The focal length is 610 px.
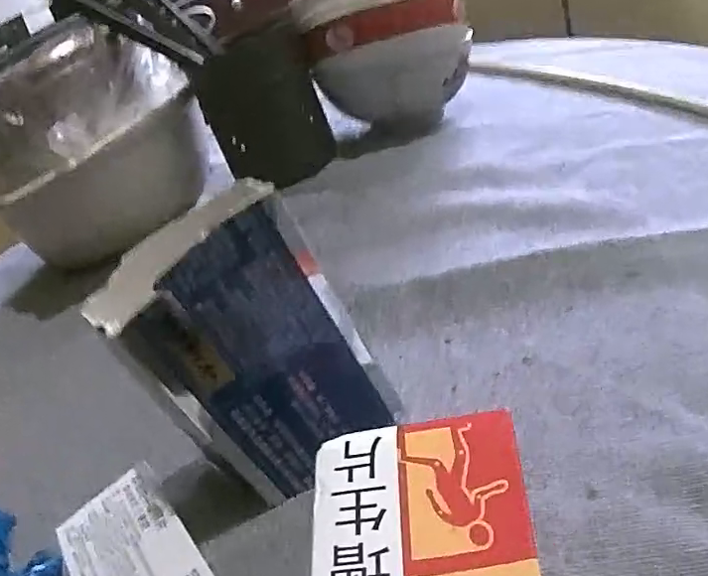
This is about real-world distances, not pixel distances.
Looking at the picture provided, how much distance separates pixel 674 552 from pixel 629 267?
0.426 feet

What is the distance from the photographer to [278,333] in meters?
0.170

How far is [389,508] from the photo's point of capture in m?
0.119

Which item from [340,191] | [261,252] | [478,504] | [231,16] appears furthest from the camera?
[231,16]

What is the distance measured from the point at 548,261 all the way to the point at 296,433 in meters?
0.134

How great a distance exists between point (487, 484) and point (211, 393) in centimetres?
8.7

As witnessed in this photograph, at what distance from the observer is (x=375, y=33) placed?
1.171 ft

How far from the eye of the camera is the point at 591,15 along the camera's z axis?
118.7cm

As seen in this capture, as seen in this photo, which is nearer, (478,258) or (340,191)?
(478,258)

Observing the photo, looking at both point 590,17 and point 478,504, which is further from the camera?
point 590,17

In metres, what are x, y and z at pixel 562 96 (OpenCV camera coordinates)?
(0.142, -0.143, 0.406)

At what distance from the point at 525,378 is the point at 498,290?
52mm

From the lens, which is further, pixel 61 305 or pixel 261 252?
pixel 61 305

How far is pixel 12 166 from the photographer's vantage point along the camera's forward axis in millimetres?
358

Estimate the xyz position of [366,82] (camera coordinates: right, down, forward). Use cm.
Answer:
(0.6, -13.4, 38.1)

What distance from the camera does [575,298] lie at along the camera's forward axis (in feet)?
0.749

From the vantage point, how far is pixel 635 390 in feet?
0.602

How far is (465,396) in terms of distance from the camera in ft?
0.671

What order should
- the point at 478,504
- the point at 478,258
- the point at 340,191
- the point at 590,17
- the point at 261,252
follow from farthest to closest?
the point at 590,17 > the point at 340,191 > the point at 478,258 > the point at 261,252 > the point at 478,504

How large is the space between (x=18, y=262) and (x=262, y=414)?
1.407 feet

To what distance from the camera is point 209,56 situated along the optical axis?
38.3 centimetres

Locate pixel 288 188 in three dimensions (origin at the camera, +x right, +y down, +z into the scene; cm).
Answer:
(-4.3, -6.7, 39.8)

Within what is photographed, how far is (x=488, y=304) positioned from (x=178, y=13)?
0.303m
